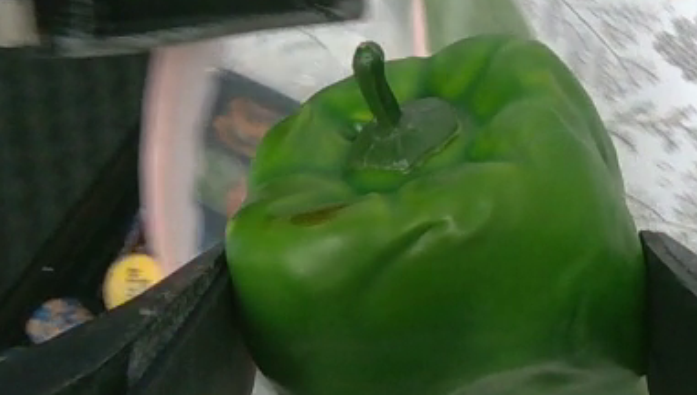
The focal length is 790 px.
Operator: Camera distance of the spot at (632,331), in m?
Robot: Somewhere near 0.125 meters.
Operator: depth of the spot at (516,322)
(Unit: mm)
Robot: Approximately 115 millimeters.
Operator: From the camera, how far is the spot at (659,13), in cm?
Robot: That's 51.2 centimeters.
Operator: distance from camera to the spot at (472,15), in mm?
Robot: It's 227 millimeters away.
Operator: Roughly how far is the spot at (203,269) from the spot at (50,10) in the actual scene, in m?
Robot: Around 0.078 meters, point to point.
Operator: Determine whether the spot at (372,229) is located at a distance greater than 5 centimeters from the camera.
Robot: yes
